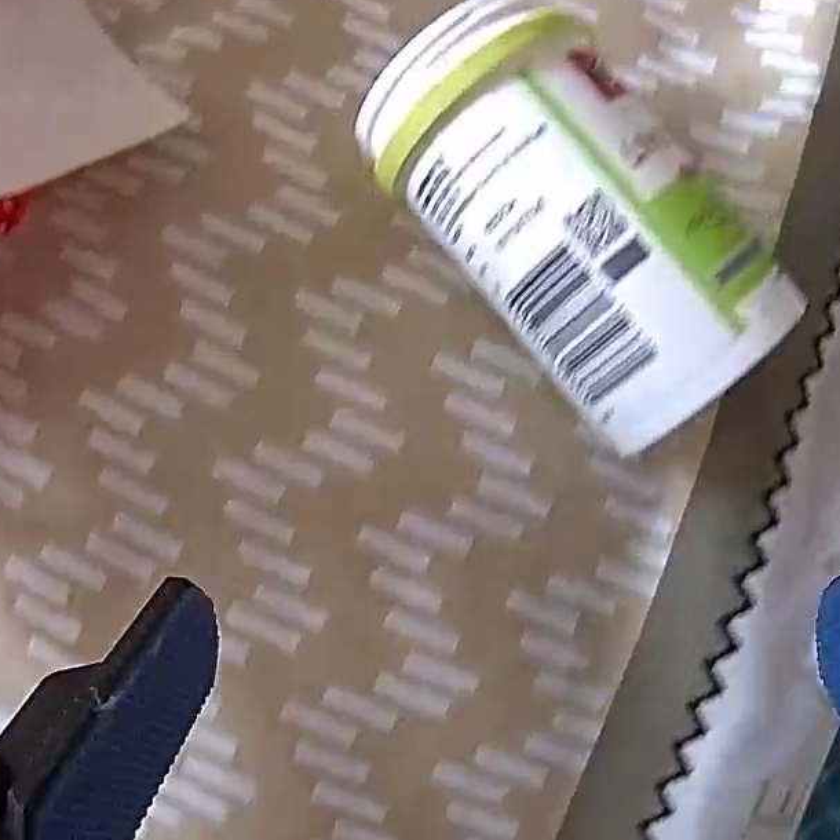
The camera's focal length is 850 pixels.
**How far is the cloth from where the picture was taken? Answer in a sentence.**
The camera's distance to the cloth comes out to 19.0cm.

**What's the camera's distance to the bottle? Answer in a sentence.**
The camera depth at the bottle is 17.1cm.

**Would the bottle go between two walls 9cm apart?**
yes

